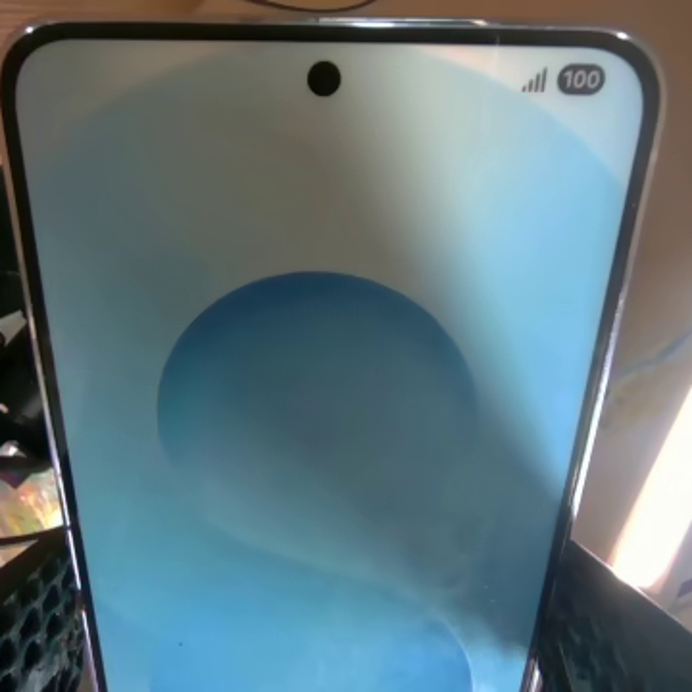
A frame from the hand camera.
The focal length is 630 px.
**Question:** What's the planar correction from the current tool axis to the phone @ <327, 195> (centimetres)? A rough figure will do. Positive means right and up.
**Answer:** [+0, +6]

